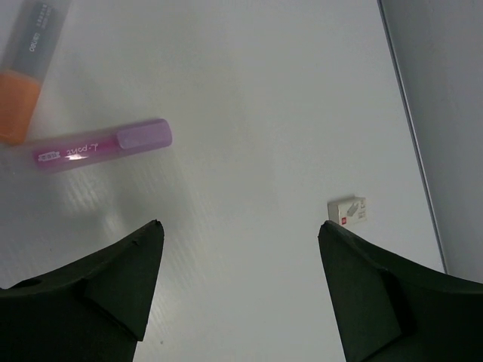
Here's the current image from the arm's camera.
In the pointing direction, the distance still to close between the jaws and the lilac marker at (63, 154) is 2.8in.
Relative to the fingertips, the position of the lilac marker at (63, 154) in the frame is higher.
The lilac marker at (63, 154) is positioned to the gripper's left.
